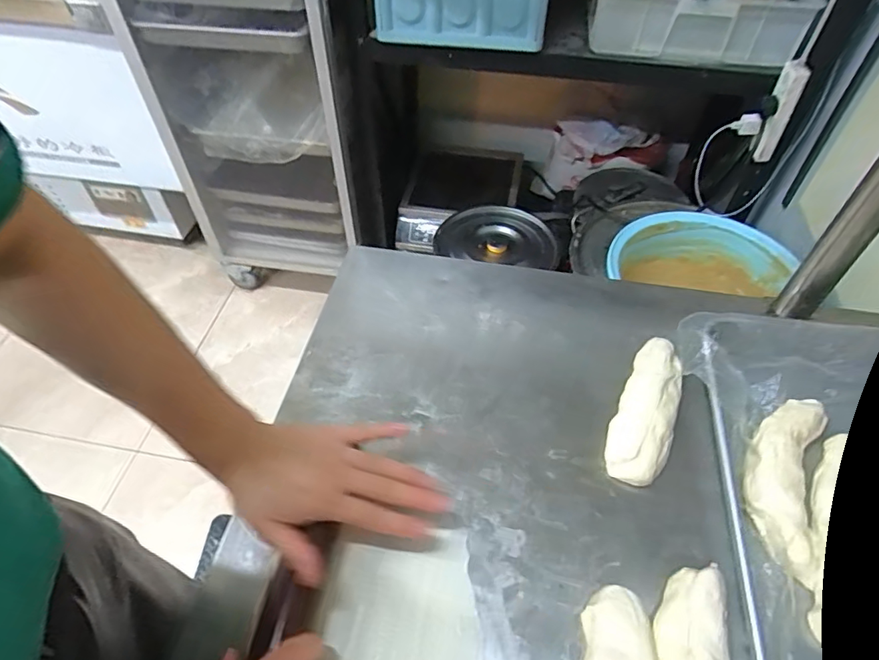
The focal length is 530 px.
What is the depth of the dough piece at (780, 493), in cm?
45.9
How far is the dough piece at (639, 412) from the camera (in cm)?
50.5
